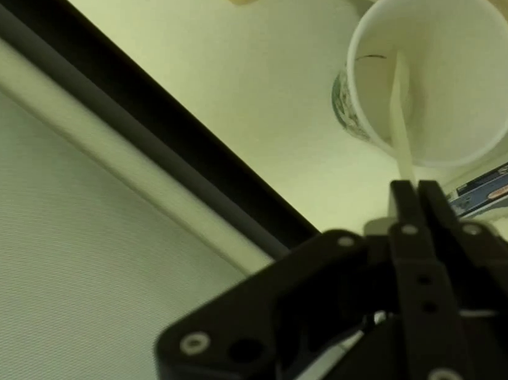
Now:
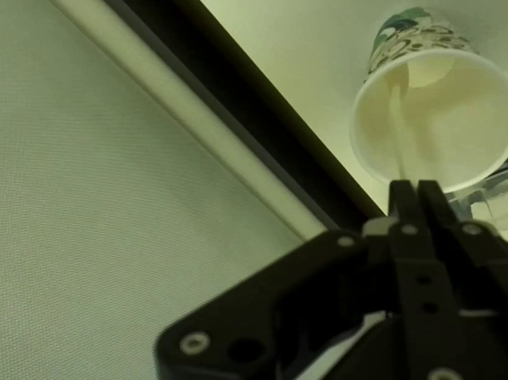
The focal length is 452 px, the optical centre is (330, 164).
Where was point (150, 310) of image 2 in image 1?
out of view
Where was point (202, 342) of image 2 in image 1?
on the gripper
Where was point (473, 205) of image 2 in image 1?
hidden
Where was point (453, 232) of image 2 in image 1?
on the gripper
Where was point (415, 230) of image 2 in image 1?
on the gripper
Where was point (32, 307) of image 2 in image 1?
out of view
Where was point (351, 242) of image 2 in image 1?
on the gripper
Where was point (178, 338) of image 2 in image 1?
on the gripper
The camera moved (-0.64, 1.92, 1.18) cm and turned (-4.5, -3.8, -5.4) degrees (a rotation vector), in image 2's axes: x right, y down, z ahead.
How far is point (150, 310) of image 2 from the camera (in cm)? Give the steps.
Same point in image 1: out of view, so can't triangulate
Depth by eye ≈ 27.4 cm
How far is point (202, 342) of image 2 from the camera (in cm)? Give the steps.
Same point in image 1: it moves with the camera, so can't triangulate
Depth by eye ≈ 8.4 cm
